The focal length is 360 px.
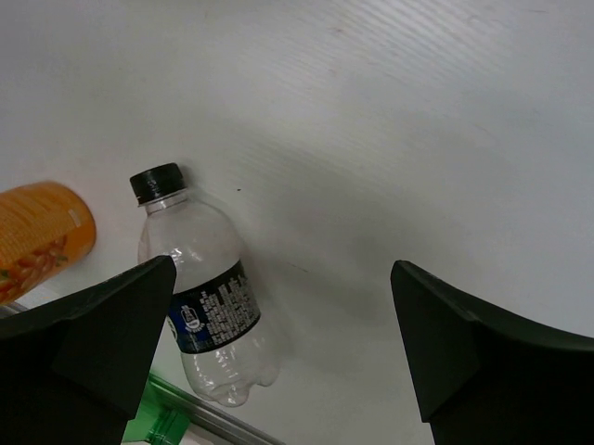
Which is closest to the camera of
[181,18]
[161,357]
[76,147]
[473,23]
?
[473,23]

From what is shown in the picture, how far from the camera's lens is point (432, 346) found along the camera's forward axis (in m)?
0.10

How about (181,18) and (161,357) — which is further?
(161,357)

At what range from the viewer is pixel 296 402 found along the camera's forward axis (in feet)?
0.96

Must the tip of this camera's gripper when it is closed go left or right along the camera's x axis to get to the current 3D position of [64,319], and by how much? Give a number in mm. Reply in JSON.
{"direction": "left", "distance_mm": 47}

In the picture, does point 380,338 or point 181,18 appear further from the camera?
point 380,338

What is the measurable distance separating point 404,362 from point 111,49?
288mm

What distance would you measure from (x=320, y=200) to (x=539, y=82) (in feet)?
0.45

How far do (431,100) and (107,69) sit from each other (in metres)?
0.20

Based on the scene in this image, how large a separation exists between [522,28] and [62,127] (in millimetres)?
288

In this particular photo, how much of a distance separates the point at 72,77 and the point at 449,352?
0.27 meters

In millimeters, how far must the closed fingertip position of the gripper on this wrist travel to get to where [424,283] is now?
59

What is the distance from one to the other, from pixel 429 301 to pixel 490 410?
3.6cm

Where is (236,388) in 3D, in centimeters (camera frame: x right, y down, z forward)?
(-3.8, 10.1, 22.6)

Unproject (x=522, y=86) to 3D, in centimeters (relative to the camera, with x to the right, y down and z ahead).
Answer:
(12.1, -7.6, 19.3)

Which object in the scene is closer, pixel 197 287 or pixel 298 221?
pixel 197 287

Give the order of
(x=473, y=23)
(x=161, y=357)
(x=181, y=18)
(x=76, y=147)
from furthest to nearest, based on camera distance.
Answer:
(x=161, y=357), (x=76, y=147), (x=181, y=18), (x=473, y=23)

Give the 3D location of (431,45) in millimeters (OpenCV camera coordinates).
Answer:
(72, -99, 195)

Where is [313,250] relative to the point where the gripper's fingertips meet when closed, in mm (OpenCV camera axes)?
(17, -1, 98)

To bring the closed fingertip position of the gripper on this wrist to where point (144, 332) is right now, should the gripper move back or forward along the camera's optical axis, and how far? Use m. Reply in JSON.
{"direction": "back", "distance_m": 0.027}

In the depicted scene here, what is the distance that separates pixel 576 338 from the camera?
7.1cm

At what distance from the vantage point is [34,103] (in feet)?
0.81

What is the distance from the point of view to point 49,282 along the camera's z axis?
11.72 inches

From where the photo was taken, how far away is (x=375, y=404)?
0.28 m

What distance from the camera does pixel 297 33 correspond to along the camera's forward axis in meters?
0.20

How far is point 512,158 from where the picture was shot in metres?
0.21

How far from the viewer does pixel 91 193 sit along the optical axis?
0.26 m
